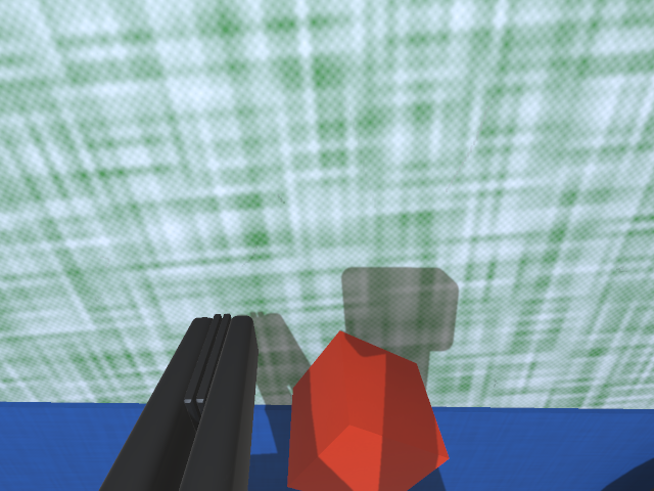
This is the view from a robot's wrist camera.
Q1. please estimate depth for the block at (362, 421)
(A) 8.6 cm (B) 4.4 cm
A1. A

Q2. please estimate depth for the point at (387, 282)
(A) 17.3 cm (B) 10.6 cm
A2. B

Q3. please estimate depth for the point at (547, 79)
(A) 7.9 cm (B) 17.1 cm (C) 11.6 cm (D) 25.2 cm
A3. A

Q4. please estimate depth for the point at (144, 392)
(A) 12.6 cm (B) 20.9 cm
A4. A

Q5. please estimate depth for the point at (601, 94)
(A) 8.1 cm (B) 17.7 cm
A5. A

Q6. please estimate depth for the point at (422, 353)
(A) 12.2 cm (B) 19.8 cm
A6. A

